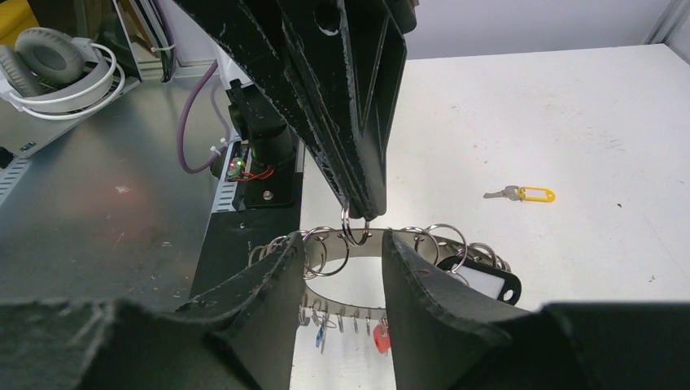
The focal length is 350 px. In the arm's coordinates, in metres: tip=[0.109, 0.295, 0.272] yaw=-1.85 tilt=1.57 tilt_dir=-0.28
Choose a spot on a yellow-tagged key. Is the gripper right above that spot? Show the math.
Yellow-tagged key: pixel (544, 195)
Spot straight below the gripper: (344, 250)
Gap right in the image ~ 0.255 m
Gap up in the image ~ 0.223 m
Image right, in the arm's axes = (cos(yaw), sin(yaw)) = (cos(-1.85), sin(-1.85)) = (-0.276, -0.961)
Image up, in the arm's axes = (-sin(yaw), cos(yaw)) = (0.961, -0.276)
Move = gap right * image right + gap up * image up = 0.255 * (-0.276, -0.961) + 0.223 * (0.961, -0.276) = (0.144, -0.307) m
Goal = tip + move = (0.109, 0.295) + (0.144, -0.307) = (0.253, -0.012) m
Length of the move = sqrt(0.144**2 + (-0.307)**2) = 0.339 m
Lined up (within 0.02 m)? 0.339 >= 0.02, so no
